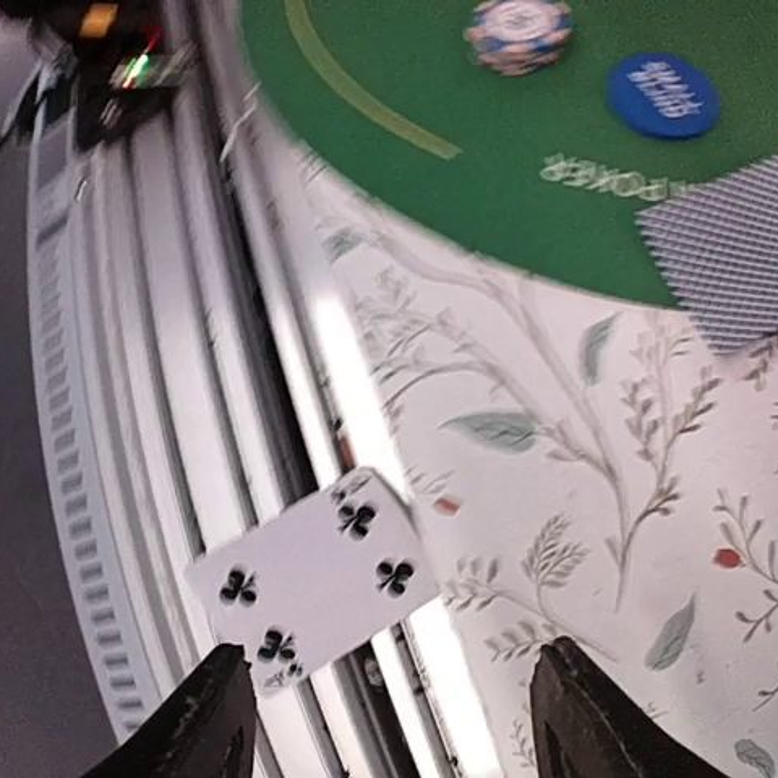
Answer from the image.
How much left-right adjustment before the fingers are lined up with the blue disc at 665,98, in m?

Roughly 0.116 m to the right.

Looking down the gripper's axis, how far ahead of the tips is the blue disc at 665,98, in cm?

The blue disc at 665,98: 15.8 cm.

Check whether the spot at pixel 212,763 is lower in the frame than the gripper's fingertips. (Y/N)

Y.

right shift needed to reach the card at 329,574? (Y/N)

N

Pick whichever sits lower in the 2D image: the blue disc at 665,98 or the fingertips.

In the 2D image, the fingertips appear lower than the blue disc at 665,98.

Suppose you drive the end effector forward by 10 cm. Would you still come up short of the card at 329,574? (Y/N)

N

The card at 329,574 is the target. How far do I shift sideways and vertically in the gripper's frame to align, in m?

You'd move 0.022 m to the left and 0.060 m down.

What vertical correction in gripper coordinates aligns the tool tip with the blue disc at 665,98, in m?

It's 0.115 m up in the gripper's frame.

